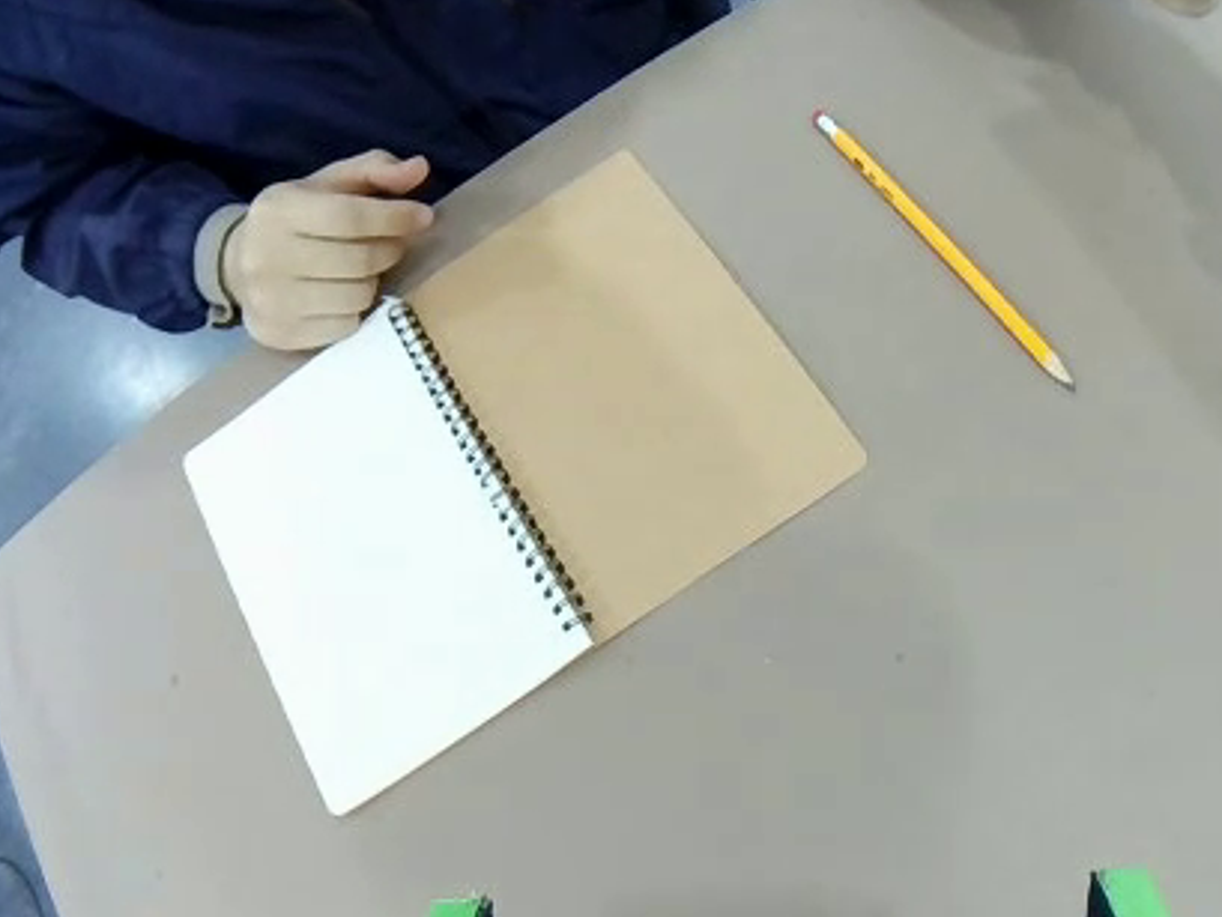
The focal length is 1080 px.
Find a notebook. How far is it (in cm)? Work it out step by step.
Location: (557, 434)
Endpoints: (252, 634), (749, 302)
Size in pixels = √((749 − 252)² + (634 − 302)²) = 598 px
Real size ≈ 27.7 cm
Depth = focal length × real size ÷ size in pixels = 1080 × 27.7 ÷ 598 = 50.0 cm
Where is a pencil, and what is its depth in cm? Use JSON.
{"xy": [844, 141], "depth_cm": 47.6}
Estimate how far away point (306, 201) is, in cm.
46.0
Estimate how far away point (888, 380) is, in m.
0.448
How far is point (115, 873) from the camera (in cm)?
47.1
